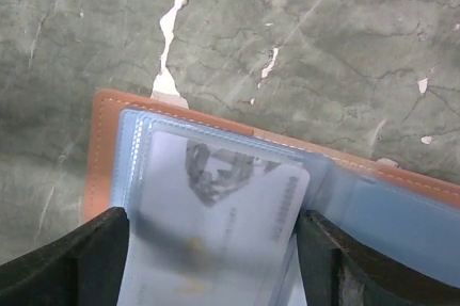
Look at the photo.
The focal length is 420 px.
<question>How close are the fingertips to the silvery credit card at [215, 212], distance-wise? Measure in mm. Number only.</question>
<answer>5</answer>
